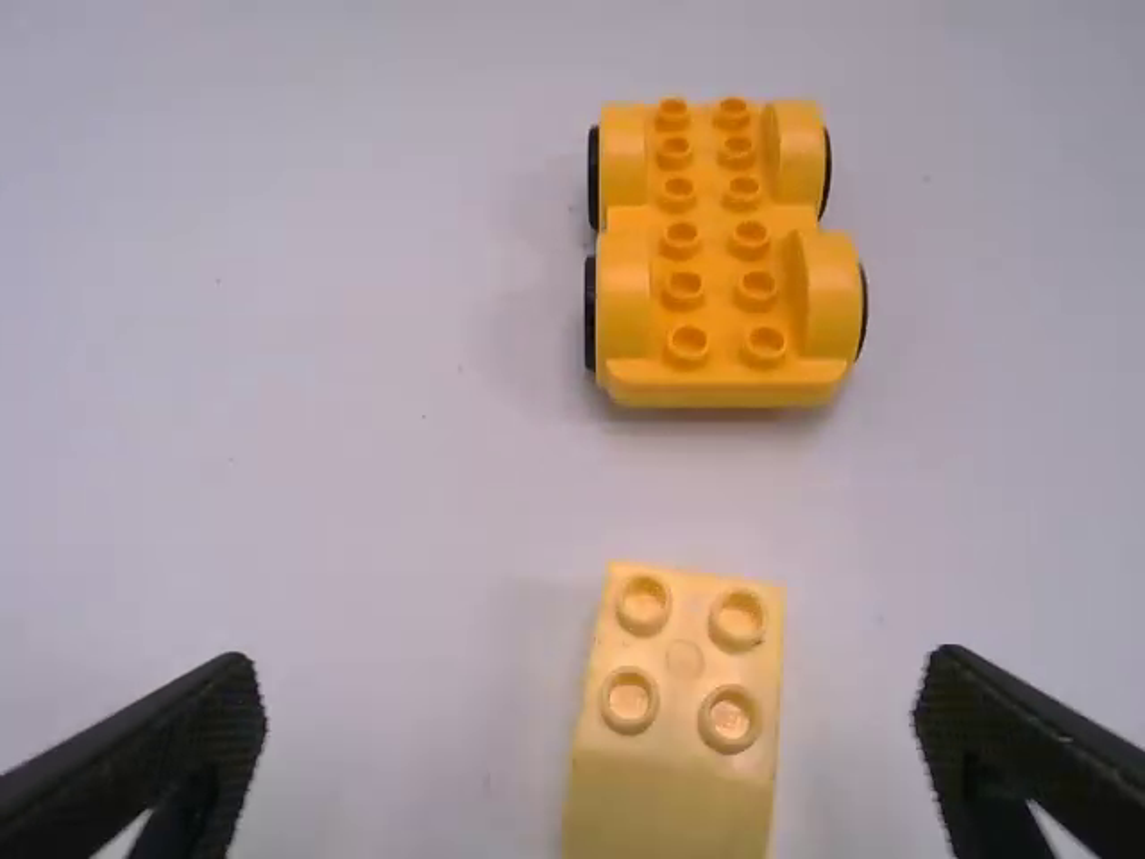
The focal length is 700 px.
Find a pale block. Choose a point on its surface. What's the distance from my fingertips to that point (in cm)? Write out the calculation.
Where the fingertips would meet: pixel (591, 689), depth ≈ 9.5 cm
Pale block: pixel (680, 716), depth ≈ 10.0 cm
Ahead = object depth - fingertip depth = 10.0 - 9.5 = 0.5 cm
Right of the fingertips ≈ 1.3 cm
Down from the fingertips ≈ 0.6 cm
Total distance = √(ahead² + right² + down²) = √(0.5² + 1.3² + 0.6²) = 1.5 cm
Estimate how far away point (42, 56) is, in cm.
25.5
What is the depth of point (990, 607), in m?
0.139
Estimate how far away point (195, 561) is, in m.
0.149
